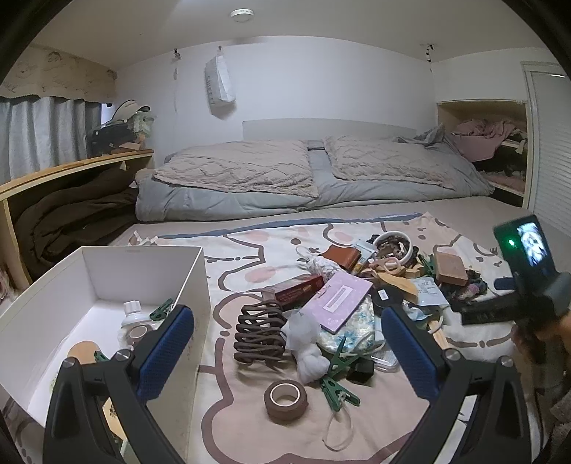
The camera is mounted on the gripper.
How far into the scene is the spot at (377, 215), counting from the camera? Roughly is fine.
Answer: 79 centimeters
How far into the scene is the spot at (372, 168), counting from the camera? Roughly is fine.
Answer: 95 centimeters
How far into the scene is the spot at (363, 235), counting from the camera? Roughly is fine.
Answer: 58 centimeters
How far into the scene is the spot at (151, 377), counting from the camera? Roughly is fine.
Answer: 6 centimeters
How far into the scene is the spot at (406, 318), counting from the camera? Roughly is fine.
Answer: 9 centimeters
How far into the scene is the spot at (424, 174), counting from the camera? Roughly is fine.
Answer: 94 centimeters
